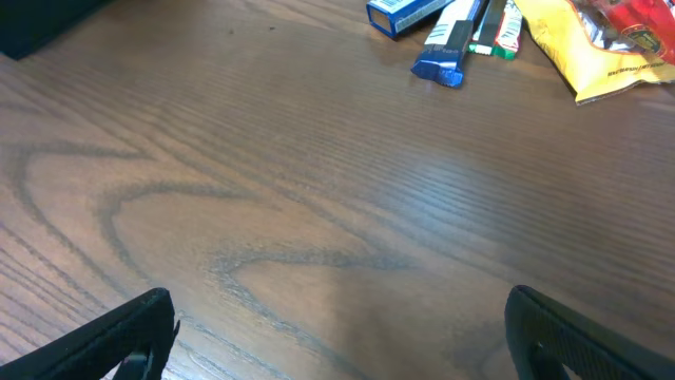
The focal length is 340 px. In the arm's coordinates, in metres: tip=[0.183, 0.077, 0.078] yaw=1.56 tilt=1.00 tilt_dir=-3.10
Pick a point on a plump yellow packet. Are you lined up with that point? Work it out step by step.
Plump yellow packet: pixel (603, 70)
Where the gripper would land if lowered vertically: (347, 355)
Error right in the picture: about 0.174 m
Error up in the picture: about 0.169 m
Picture right, in the arm's axes = (cos(yaw), sin(yaw)) = (cos(1.56), sin(1.56)) = (0.011, 1.000)
Picture up, in the arm's axes = (-sin(yaw), cos(yaw)) = (-1.000, 0.011)
Move = error right * picture right + error up * picture up = 0.174 * (0.011, 1.000) + 0.169 * (-1.000, 0.011) = (-0.167, 0.176) m
Goal = tip + move = (0.183, 0.077) + (-0.167, 0.176) = (0.016, 0.253) m
Distance to move = sqrt((-0.167)^2 + 0.176^2) = 0.243 m
Lined up (within 0.02 m)? 0.243 >= 0.02, so no
